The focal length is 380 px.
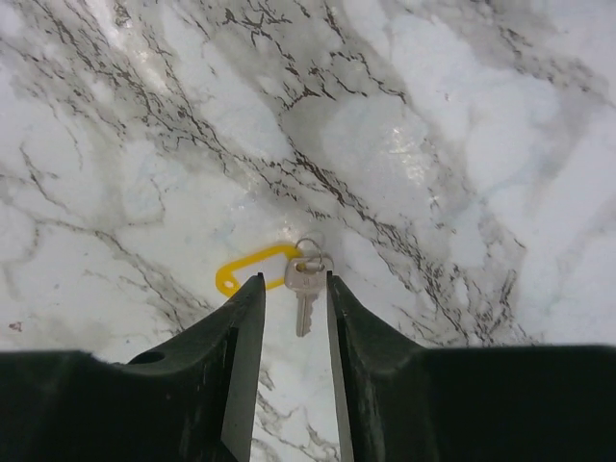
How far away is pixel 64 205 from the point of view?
0.603 ft

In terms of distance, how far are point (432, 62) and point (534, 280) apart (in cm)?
12.4

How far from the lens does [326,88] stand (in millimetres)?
158

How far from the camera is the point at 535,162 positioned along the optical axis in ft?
0.556

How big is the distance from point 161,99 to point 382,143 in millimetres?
98

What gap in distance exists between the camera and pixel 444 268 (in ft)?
0.637

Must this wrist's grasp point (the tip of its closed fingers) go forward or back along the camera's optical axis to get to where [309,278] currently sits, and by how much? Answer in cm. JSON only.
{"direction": "forward", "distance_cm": 4.9}

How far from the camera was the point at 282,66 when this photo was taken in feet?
0.508

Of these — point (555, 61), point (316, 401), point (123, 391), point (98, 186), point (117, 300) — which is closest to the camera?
point (123, 391)

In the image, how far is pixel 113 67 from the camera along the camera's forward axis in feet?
0.513

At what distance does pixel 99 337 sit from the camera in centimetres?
22.0

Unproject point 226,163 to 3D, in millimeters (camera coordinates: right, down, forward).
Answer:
(-38, -32, 173)

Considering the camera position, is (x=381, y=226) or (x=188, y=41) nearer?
(x=188, y=41)

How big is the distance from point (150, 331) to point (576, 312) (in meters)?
0.238

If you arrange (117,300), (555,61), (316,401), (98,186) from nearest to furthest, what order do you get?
(555,61) < (98,186) < (117,300) < (316,401)

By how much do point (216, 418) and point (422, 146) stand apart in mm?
138

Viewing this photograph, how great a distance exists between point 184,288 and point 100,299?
0.161ft

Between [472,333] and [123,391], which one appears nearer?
[123,391]

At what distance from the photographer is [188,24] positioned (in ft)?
0.488

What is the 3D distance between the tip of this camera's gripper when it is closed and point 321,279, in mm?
51

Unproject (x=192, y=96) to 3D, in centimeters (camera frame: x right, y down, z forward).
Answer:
(-5.1, -5.8, 16.1)

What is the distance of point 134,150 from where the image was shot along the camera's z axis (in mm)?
171

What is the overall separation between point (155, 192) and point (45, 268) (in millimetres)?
80

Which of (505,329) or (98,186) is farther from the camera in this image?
(505,329)

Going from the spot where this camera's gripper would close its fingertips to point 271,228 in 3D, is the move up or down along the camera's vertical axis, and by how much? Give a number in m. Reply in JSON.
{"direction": "up", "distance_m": 0.022}

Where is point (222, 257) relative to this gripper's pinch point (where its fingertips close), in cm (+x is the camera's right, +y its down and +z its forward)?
(-3.9, -0.7, 4.5)

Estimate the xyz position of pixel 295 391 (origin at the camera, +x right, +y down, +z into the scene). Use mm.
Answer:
(-9, 99, 235)
